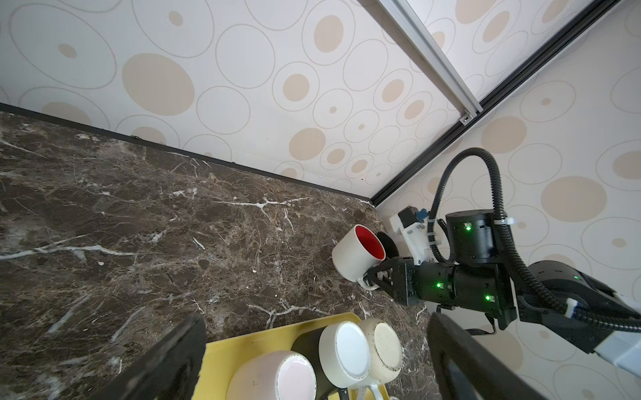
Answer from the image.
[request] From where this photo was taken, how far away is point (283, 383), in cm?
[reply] Somewhere near 23.6 cm.
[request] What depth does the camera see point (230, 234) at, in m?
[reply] It's about 0.423 m away.
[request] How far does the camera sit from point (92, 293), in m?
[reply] That's 0.265 m.
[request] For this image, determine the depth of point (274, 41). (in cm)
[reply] 40.3 cm, roughly.
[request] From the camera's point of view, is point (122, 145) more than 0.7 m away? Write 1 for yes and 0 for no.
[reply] 0
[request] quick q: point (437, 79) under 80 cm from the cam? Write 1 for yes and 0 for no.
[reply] 1
